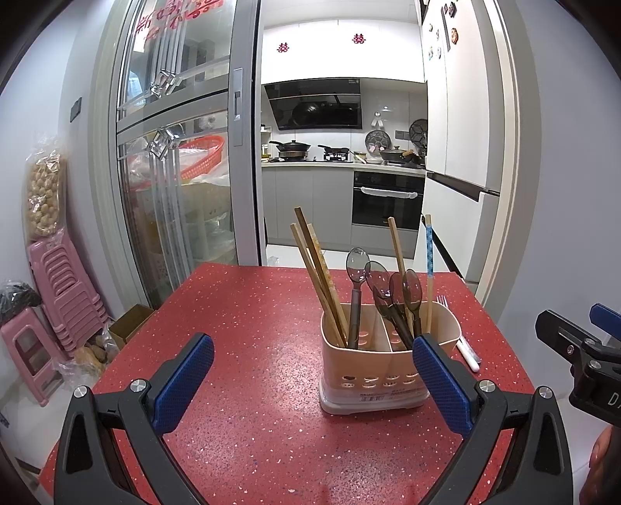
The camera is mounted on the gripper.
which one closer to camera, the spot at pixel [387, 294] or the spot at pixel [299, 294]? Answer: spot at pixel [387, 294]
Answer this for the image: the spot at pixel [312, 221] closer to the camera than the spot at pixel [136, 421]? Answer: nope
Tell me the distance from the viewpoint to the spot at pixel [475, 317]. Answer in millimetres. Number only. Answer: 431
